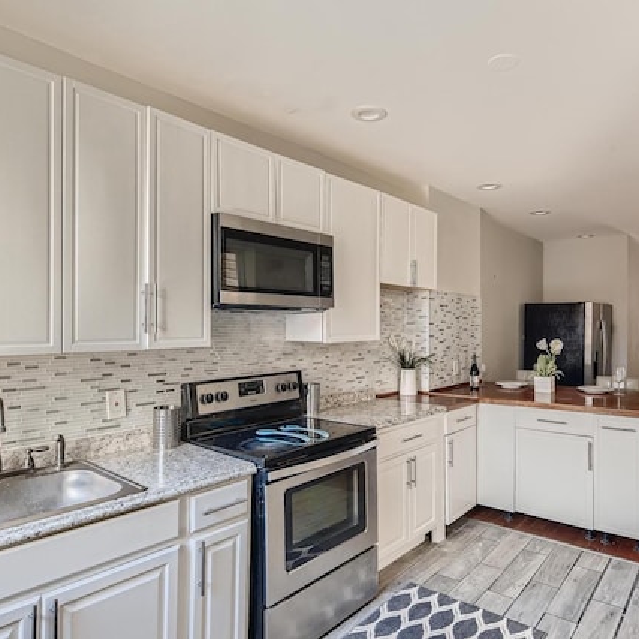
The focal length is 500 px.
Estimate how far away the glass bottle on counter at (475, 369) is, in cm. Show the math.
Opposite edges: (474, 353), (474, 390)
Physical size ≈ 30.5 cm
Apparent size = 390 - 353 = 37 px
Depth = focal length · physical size / apparent size = 500 · 30.5 / 37 = 412.2 cm
